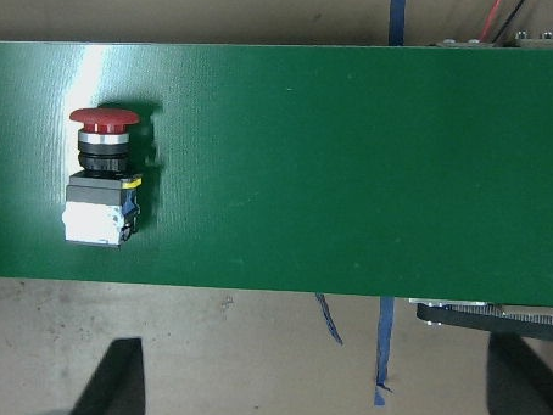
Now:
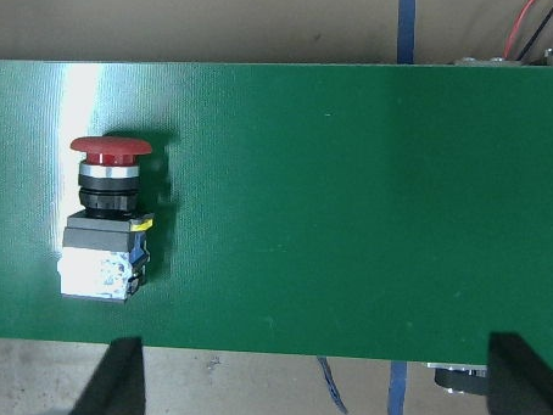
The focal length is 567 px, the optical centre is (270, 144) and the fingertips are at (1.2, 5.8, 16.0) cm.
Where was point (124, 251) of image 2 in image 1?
[117, 205]
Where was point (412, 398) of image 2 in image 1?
[398, 331]
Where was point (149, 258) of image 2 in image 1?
[139, 211]
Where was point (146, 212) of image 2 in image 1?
[136, 172]
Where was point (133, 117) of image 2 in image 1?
[123, 91]
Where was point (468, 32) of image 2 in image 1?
[453, 12]
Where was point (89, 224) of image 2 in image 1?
[87, 182]
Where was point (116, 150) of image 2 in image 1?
[108, 120]
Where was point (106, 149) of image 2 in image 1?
[100, 119]
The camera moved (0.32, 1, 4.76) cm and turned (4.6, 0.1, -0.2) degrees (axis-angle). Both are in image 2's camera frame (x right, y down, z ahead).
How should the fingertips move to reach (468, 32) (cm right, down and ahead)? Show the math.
Match in image 1: (453, 12)
Lens distortion: small
With the camera's turn undone = (453, 12) rotated by (-4.6, -0.1, 0.2) degrees = (450, 60)
Shift in y = 60 - 32 = 28 px
Pixels from centre = 60 - 144 = -84 px
Depth = (focal length * move down - pixels from centre * move ahead) / shift = (567 * 1 - (-84) * 4.76) / 28 = (567 - (-399.84)) / 28 = 966.84 / 28 = 34.5 cm
Right of the camera = (x - centre x) * depth / focal length = (468 - 270) * 34.5 / 567 = 12.0 cm
Down from the camera = (y - centre y) * depth / focal length = (32 - 144) * 34.5 / 567 = -6.8 cm
From the fingertips = (right, down, depth) - fingertips = (12.0, -6.8, 34.5) - (1.2, 5.8, 16.0) = (10.8, -12.6, 18.5) cm
Between the fingers? no
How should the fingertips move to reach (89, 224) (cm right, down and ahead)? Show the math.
Match in image 1: (87, 182)
Lens distortion: small
With the camera's turn undone = (87, 182) rotated by (-4.6, -0.1, 0.2) degrees = (84, 227)
Shift in x = 84 - 89 = -5 px, too small to triangulate
Depth ≈ 27.6 cm
Right of the camera = (x - centre x) * depth / focal length = (89 - 270) * 27.6 / 567 = -8.8 cm
Down from the camera = (y - centre y) * depth / focal length = (224 - 144) * 27.6 / 567 = 3.9 cm
From the fingertips = (right, down, depth) - fingertips = (-8.8, 3.9, 27.6) - (1.2, 5.8, 16.0) = (-10.0, -1.9, 11.6) cm
Between the fingers? no
